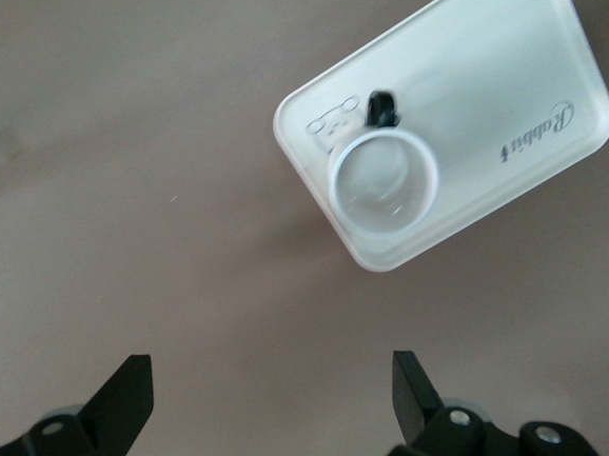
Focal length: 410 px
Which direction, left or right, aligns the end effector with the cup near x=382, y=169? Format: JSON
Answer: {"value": "right"}
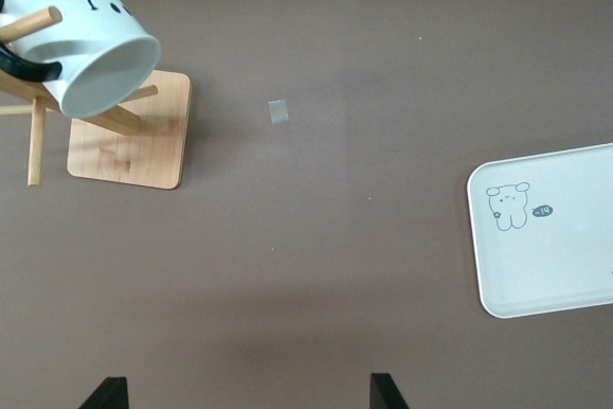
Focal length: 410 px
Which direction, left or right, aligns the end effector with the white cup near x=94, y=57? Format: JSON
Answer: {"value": "left"}
